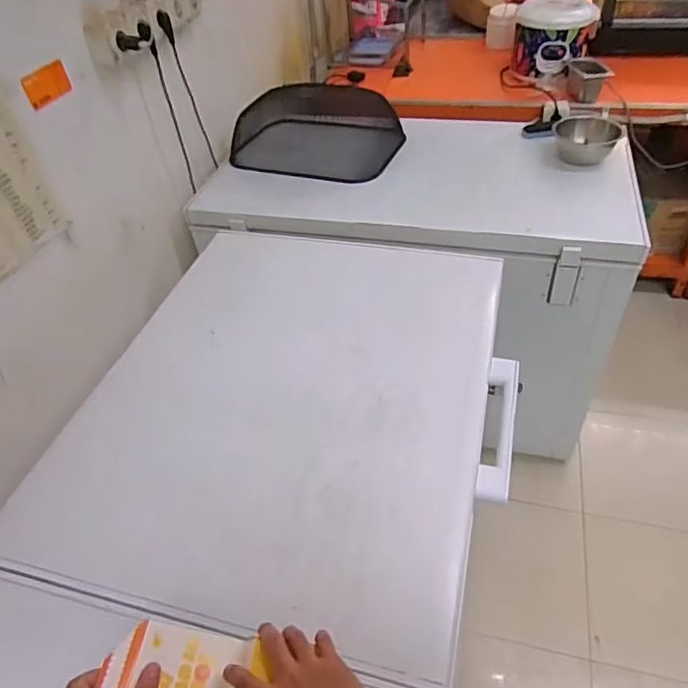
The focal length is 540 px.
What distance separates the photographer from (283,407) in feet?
3.160

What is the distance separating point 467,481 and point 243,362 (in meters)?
0.476

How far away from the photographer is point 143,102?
4.214 feet

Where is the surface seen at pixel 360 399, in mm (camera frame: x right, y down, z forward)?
(29, 97, 942)

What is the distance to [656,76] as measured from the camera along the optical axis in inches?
86.91

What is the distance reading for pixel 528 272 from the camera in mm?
1321

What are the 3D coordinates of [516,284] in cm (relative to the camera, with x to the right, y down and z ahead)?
(44.1, -15.3, 136.1)

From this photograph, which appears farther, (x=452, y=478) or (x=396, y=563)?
(x=452, y=478)

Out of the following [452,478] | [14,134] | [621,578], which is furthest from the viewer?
[621,578]

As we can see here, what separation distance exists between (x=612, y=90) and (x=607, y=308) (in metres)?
1.249

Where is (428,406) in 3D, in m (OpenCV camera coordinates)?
(0.143, 0.105, 0.905)

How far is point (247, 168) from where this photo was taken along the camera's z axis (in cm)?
167.5

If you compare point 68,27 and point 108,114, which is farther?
point 108,114

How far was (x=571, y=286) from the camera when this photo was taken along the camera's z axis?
131.0 centimetres

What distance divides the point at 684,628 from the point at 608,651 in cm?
23.4

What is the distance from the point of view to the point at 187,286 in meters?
1.187

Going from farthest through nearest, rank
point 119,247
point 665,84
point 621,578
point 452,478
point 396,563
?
point 665,84 → point 621,578 → point 119,247 → point 452,478 → point 396,563

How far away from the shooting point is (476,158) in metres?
1.516

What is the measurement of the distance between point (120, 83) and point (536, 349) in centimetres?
122.1

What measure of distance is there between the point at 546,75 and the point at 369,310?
146.5 centimetres

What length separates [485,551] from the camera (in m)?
1.618

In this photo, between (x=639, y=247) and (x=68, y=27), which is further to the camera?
(x=639, y=247)

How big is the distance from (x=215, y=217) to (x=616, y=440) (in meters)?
1.563
